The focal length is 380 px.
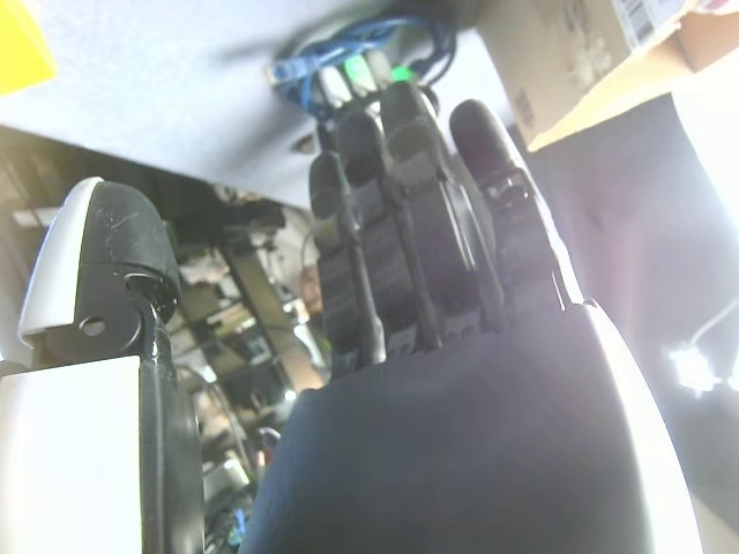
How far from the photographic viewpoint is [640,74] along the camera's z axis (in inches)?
14.46
